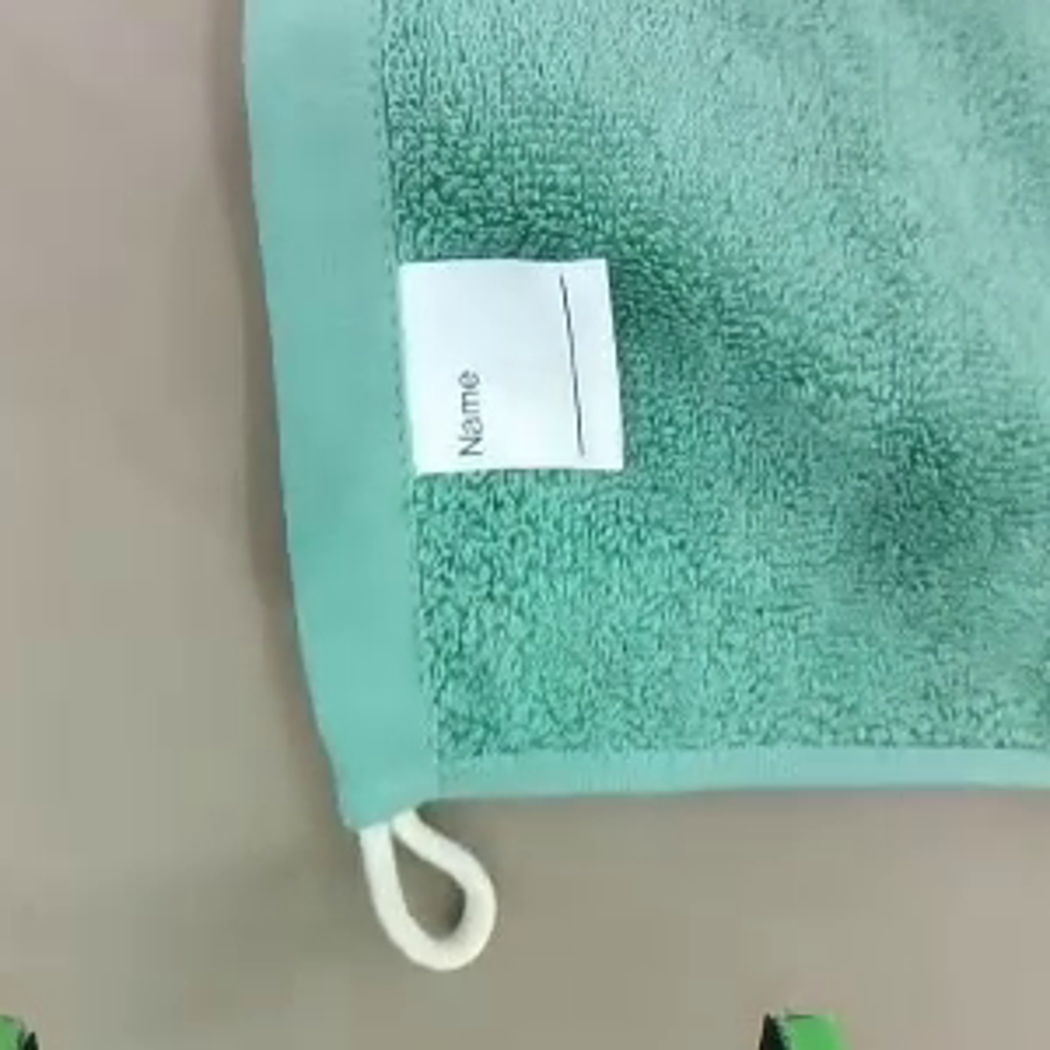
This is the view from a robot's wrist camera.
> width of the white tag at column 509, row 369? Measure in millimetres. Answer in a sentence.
The white tag at column 509, row 369 measures 31 millimetres across.
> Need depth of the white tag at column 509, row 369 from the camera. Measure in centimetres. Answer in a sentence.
Relative to the camera, the white tag at column 509, row 369 sits at a depth of 17.8 centimetres.
